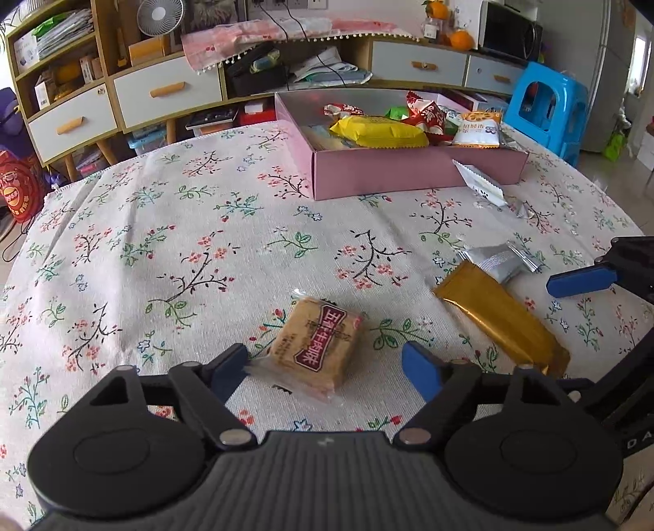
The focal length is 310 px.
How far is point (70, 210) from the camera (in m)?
0.25
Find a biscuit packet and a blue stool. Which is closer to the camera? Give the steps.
Biscuit packet: at (307, 360), depth ~ 13.5 cm
Blue stool: at (557, 115), depth ~ 86.8 cm
Depths: 13.5 < 86.8
Closer: biscuit packet
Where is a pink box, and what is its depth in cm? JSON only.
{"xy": [334, 174], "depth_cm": 22.9}
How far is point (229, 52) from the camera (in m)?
0.74
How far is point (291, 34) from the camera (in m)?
0.76
